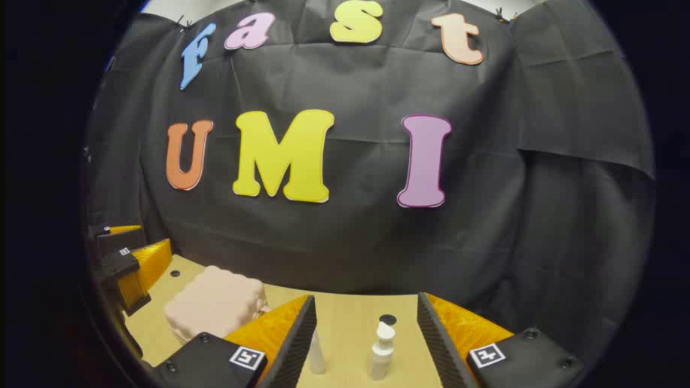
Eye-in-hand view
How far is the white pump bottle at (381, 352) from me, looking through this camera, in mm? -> 382 millimeters
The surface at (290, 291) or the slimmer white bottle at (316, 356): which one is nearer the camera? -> the slimmer white bottle at (316, 356)
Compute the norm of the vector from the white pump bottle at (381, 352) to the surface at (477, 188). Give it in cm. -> 68.1 centimeters
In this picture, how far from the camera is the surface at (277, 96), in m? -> 0.760 meters
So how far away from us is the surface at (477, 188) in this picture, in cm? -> 78.6 centimeters
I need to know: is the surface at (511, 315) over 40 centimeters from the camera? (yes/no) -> yes
